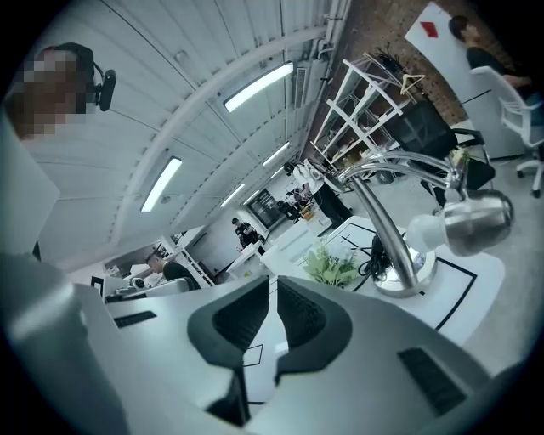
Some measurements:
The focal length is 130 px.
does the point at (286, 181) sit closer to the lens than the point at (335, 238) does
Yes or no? no
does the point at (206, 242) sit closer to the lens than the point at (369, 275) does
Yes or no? no
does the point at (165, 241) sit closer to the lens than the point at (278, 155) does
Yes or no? yes
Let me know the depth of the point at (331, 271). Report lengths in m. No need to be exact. 0.3
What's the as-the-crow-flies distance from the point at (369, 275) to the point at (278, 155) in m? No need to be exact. 5.0
